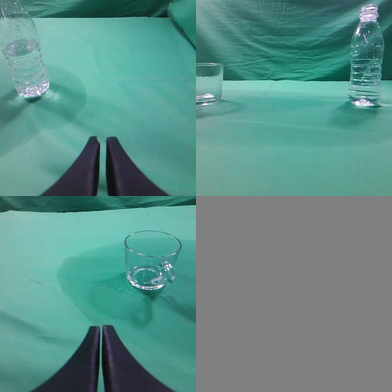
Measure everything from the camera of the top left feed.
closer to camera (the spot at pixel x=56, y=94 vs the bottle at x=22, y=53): The bottle at x=22, y=53.
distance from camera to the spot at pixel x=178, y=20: 530 mm.
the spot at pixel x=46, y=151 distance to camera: 274 mm.
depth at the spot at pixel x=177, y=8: 551 mm.
